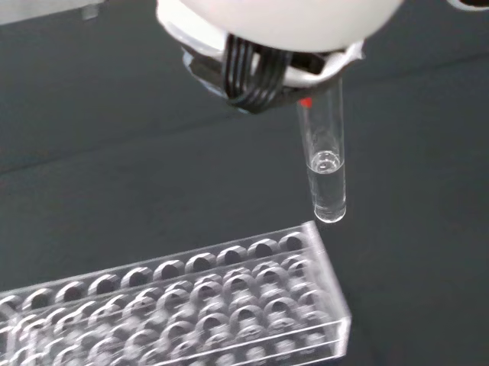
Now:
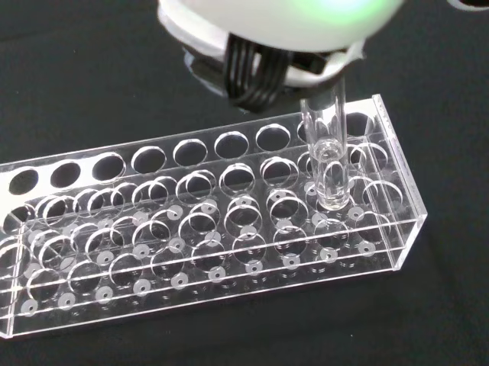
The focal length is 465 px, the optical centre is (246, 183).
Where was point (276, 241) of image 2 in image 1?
[240, 342]
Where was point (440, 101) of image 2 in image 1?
[370, 213]
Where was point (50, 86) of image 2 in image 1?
[55, 210]
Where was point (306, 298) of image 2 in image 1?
out of view
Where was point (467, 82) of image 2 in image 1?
[391, 196]
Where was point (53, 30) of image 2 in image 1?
[56, 161]
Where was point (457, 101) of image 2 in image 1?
[383, 212]
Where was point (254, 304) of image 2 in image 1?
out of view
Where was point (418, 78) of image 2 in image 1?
[353, 194]
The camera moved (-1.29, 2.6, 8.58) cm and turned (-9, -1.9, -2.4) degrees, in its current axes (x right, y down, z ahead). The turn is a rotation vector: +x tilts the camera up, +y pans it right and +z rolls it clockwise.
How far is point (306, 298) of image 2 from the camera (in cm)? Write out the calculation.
Same point in image 1: out of view, so can't triangulate
Depth ≈ 28.7 cm
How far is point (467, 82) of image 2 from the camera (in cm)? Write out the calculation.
Same point in image 1: (391, 196)
Lens distortion: small
Corrected for the turn = (391, 196) rotated by (9, 1.9, 2.4) degrees = (410, 129)
Shift in x = 410 - 467 = -57 px
Pixels from centre = 410 - 246 = 164 px
Depth = (focal length * move right - pixels from centre * move ahead) / shift = (465 * (-1.29) - 164 * 8.58) / (-57) = (-599.85 - 1407.12) / (-57) = -2006.97 / (-57) = 35.2 cm
